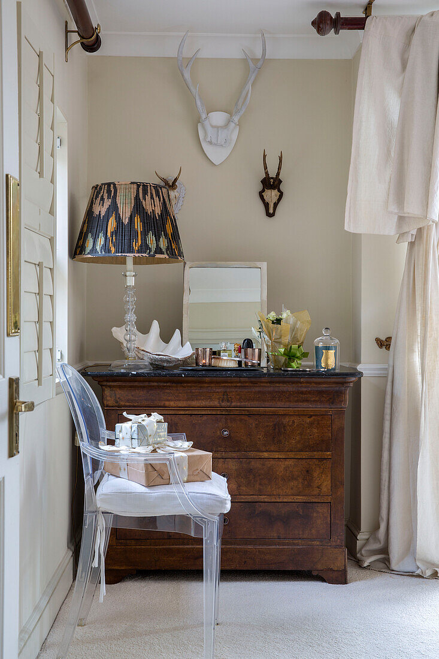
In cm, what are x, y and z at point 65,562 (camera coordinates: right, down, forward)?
(-65, 98, 236)

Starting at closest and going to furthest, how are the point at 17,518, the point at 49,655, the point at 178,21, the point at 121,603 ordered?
1. the point at 17,518
2. the point at 49,655
3. the point at 121,603
4. the point at 178,21

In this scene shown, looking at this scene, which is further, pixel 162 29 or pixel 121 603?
pixel 162 29

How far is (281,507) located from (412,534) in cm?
65

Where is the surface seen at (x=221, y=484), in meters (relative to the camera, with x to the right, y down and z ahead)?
(0.01, 0.56, 2.02)

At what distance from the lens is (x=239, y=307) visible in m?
2.82

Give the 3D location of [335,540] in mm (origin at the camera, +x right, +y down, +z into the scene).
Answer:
(505, 918, 2434)

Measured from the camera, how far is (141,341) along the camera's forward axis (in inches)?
106

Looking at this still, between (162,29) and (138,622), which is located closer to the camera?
(138,622)

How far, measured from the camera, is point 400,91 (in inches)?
96.9

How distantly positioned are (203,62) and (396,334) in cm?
172

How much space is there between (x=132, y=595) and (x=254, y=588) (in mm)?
524

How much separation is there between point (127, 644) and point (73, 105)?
7.36 feet

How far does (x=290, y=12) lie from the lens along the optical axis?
8.78 ft

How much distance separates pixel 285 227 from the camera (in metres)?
2.96

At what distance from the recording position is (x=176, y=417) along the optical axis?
95.9 inches

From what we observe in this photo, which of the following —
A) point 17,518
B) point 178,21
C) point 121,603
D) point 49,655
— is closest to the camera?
point 17,518

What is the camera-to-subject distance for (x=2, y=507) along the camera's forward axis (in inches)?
47.9

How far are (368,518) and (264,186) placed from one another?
5.76ft

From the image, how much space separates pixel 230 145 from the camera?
2926mm

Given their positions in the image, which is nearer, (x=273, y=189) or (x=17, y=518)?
(x=17, y=518)

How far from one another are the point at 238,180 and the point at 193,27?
30.7 inches

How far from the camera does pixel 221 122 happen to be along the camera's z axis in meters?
2.92
